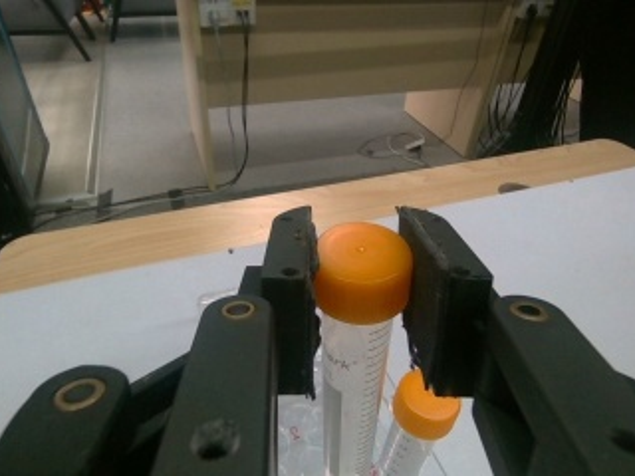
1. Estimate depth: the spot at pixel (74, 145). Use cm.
That's 189.5 centimetres.
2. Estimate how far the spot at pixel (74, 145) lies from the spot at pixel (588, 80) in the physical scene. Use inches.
~79.1 inches
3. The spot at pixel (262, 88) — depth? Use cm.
It's roughly 147.1 centimetres from the lens.
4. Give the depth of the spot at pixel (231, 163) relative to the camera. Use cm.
178.1 centimetres.
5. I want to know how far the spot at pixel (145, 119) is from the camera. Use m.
Around 2.141 metres.
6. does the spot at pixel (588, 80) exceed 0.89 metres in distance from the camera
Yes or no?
Yes
